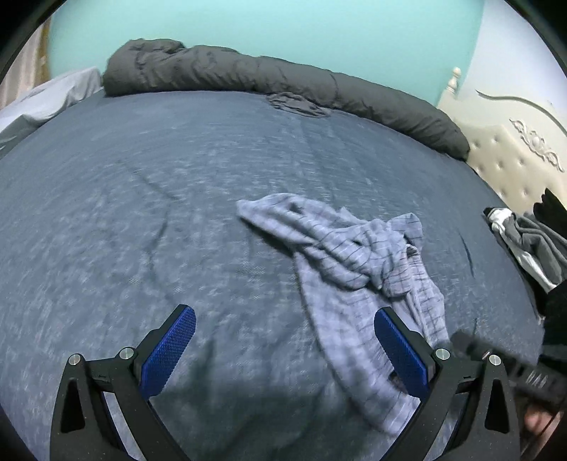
**Question:** Give the depth of point x=358, y=203 relative to the camera. (in millimetres) Reply in plain English.
**Answer:** Its depth is about 325 millimetres.

**Question:** farther from camera: the rolled duvet at pixel x=284, y=82 or the garment at pixel x=354, y=262? Reply in plain English.
**Answer:** It's the rolled duvet.

**Question:** how far the rolled duvet at pixel x=284, y=82 from point x=378, y=300
(in millimetres) Reply in plain English.
**Answer:** They're about 770 millimetres apart.

**Question:** How far away from the viewer does point x=303, y=249 sit, in millimetres? Reply in plain English.
**Answer:** It's about 221 millimetres away.

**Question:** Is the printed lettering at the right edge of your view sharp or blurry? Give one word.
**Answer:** Blurry

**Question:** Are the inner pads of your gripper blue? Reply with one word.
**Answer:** Yes

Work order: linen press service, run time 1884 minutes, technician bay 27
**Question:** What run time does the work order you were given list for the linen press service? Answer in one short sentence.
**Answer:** The listed run time is 1884 minutes.

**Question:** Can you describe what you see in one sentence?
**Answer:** A crumpled greyish piece of fabric lies on a bed with a dark grey-blue cover, with a long dark roll of bedding along the far side and a gripper with blue pads in the foreground.

